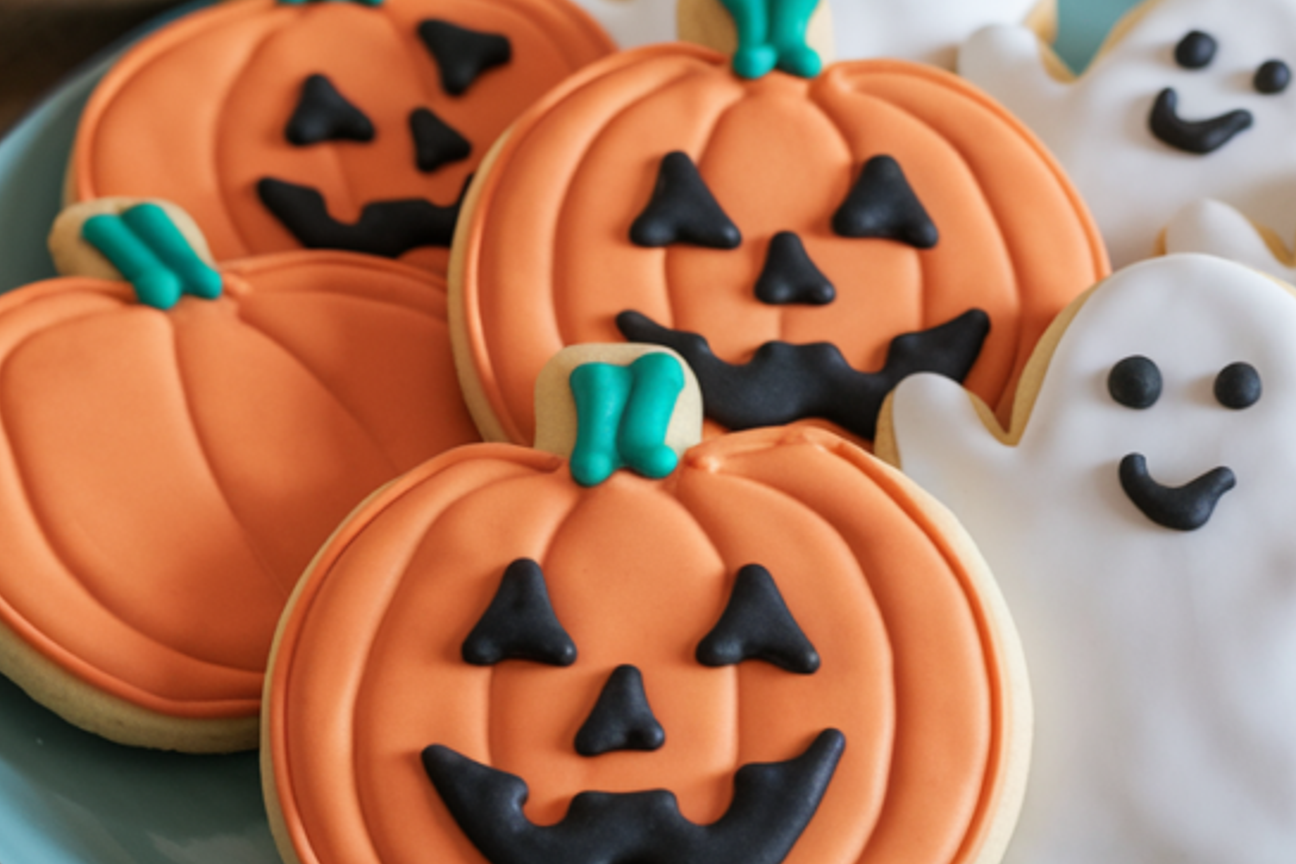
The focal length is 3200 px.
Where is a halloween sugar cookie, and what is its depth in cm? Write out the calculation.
Pixel: (644, 720)
Edge pixels: (263, 741), (1016, 703)
Span in pixels = √((1016 − 263)² + (741 − 703)²) = 754 px
Real span ≈ 9.7 cm
Distance = focal length × real span / span in pixels = 3200 × 9.7 / 754 = 41.2 cm
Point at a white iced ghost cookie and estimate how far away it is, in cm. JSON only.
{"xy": [1197, 608], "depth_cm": 41.9}
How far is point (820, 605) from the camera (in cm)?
41.6
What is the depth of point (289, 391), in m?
0.45
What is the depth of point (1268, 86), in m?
0.48
